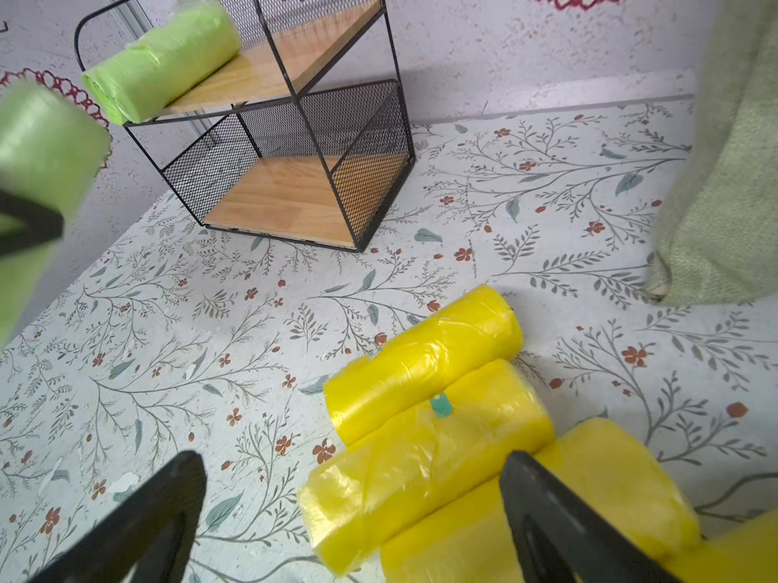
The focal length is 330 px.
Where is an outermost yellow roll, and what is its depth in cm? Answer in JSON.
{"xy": [470, 334], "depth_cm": 21.2}
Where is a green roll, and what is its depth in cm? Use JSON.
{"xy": [143, 77], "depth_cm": 31.5}
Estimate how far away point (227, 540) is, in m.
0.228
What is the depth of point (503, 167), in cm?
37.3
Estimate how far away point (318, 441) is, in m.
0.250
